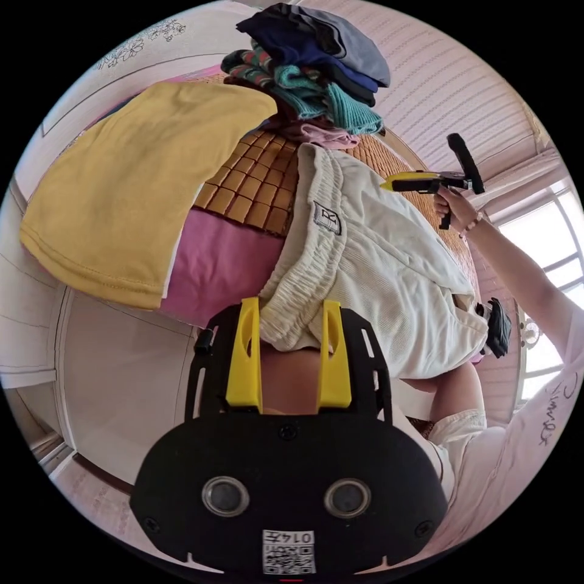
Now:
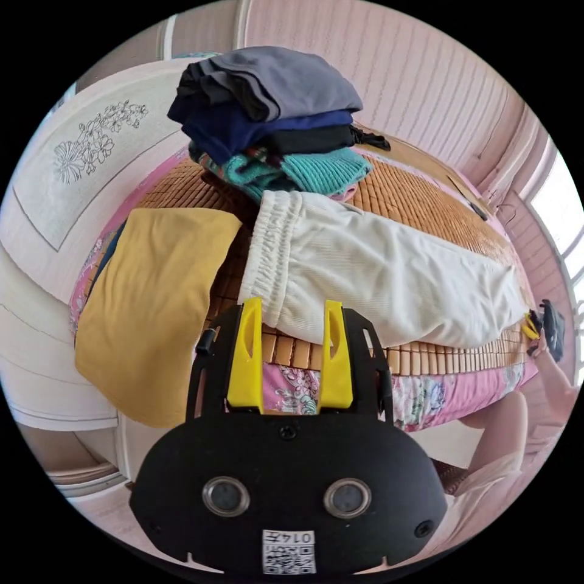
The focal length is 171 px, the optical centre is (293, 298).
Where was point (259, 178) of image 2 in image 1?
[301, 89]
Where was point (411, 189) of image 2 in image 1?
[397, 168]
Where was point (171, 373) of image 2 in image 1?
[161, 201]
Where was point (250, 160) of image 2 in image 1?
[301, 74]
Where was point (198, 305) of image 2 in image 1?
[225, 143]
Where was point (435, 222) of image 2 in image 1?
[413, 198]
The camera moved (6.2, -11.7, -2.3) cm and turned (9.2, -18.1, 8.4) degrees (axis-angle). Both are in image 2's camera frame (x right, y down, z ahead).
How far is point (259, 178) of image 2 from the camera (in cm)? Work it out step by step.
In image 1: (301, 89)
Lens distortion: too large to triangulate
Estimated depth ≈ 19.4 cm
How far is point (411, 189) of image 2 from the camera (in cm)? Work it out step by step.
In image 1: (397, 168)
Lens distortion: too large to triangulate
Estimated depth ≈ 43.9 cm
